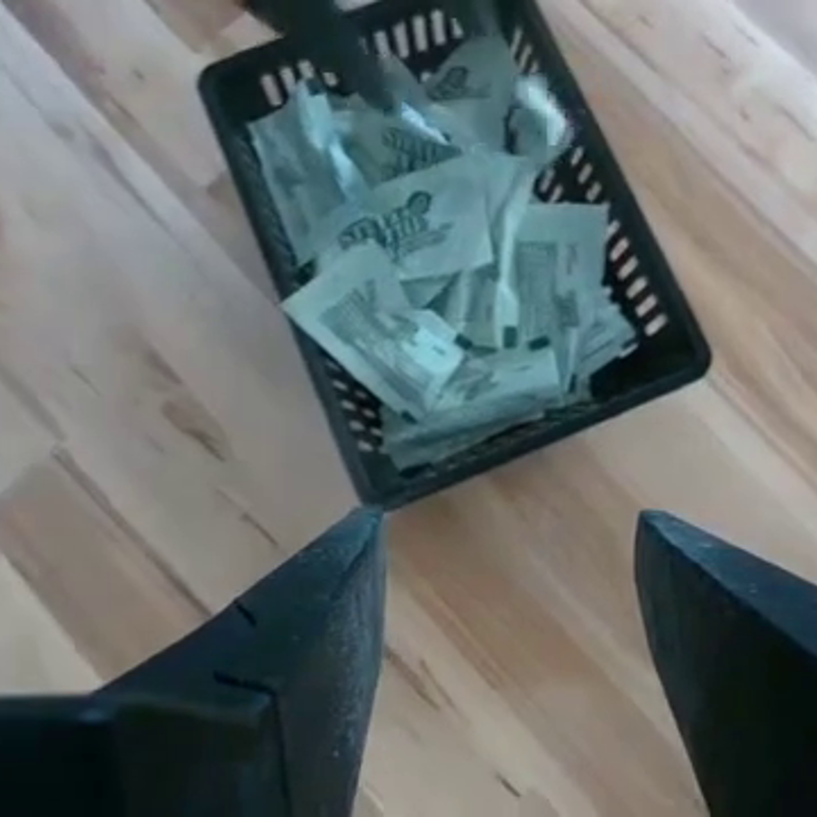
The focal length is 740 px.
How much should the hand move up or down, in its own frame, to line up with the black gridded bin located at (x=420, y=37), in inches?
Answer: Up: 3.4 inches.
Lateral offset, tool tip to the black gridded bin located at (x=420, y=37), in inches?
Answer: Left: 0.9 inches.
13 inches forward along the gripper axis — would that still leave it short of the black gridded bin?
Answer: No.
